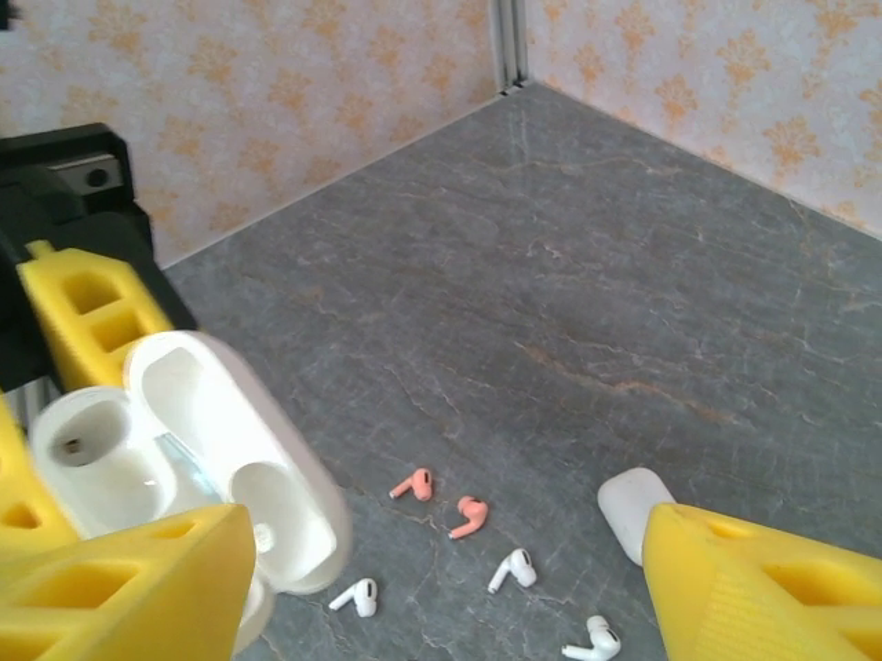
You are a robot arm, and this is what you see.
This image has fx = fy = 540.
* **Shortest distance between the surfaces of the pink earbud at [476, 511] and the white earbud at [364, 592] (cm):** 5.7 centimeters
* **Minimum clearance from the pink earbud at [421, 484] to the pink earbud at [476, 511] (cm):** 2.2 centimeters
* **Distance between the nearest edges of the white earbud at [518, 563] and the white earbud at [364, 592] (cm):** 7.3 centimeters
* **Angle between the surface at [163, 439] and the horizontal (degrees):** 44°
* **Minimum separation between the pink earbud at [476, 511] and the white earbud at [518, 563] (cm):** 2.9 centimeters
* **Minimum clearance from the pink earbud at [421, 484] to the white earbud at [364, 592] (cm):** 6.0 centimeters
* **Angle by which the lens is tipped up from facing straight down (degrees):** 42°
